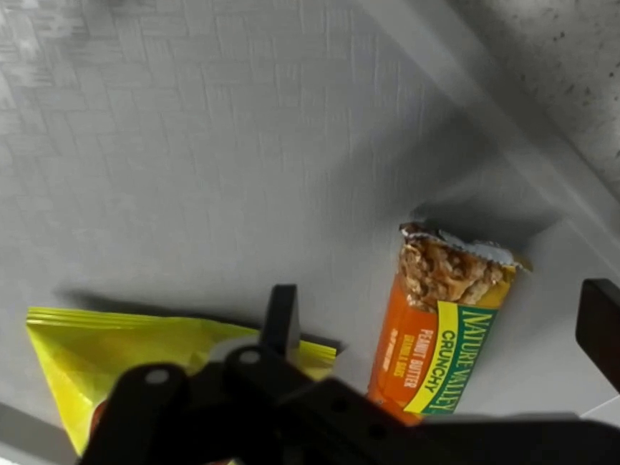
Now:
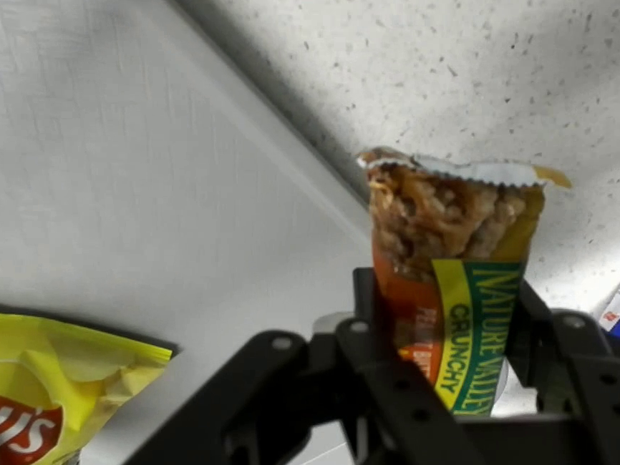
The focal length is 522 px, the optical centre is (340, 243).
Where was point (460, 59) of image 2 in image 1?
out of view
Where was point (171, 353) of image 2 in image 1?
[335, 351]
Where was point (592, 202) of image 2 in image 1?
out of view
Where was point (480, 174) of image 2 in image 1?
moved
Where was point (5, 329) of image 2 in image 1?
[168, 332]
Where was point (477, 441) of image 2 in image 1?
on the gripper
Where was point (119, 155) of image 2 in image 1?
[291, 125]
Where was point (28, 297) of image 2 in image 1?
[186, 298]
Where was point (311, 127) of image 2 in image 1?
[508, 69]
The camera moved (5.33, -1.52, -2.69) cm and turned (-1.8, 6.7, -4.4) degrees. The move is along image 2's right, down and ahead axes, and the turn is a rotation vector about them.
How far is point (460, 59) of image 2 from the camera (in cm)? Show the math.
In image 1: out of view, so can't triangulate
Depth ≈ 19.9 cm
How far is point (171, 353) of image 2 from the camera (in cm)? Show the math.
In image 1: (335, 351)
Lens distortion: small
With the camera's turn undone = (335, 351) rotated by (1.8, -6.7, 4.4) degrees = (266, 332)
Parallax in x = 266 − 171 = 95 px
Pixels from centre = 266 − 340 = -74 px
Depth = (focal length × move right − pixels from centre × move ahead) / parallax = (522 × 5.33 − (-74) × (-2.69)) / 95 = (2782.26 − 199.06) / 95 = 2583.2 / 95 = 27.2 cm
